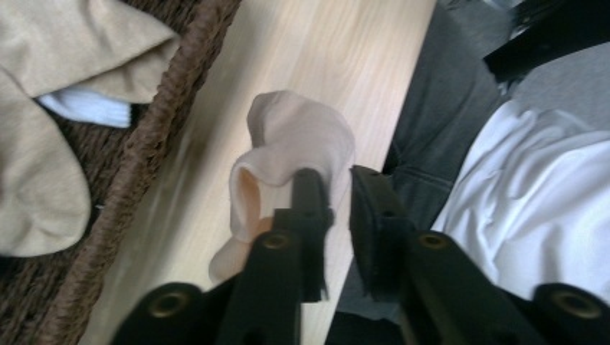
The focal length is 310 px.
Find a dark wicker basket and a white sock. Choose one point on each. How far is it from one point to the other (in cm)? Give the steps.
Dark wicker basket: pixel (49, 283), depth: about 19.1 cm
White sock: pixel (84, 105), depth: about 18.9 cm
Gap across the image: about 11.2 cm
Depth gap = 19.1 - 18.9 = 0.2 cm
Total distance = sqrt(gap across the image^2 + depth gap^2) = sqrt(11.2^2 + 0.2^2) = 11.2 cm
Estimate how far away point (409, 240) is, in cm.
7.3
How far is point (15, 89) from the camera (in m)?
0.173
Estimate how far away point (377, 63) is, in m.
0.282
